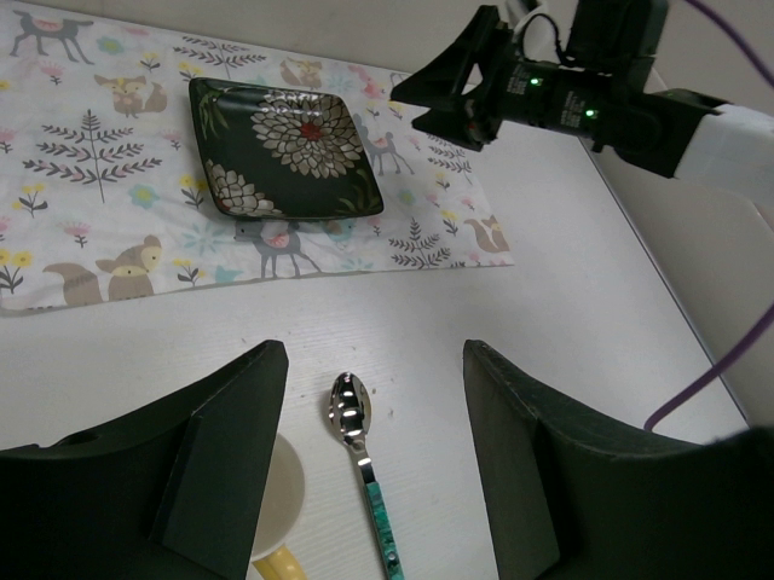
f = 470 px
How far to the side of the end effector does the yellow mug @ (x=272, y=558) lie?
Roughly 2.5 in to the left for the yellow mug @ (x=272, y=558).
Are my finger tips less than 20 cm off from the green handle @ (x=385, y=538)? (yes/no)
no
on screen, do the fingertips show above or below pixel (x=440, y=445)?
In the photo, the fingertips are above pixel (x=440, y=445).
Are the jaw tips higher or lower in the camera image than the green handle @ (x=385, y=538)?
The jaw tips are higher in the camera image.
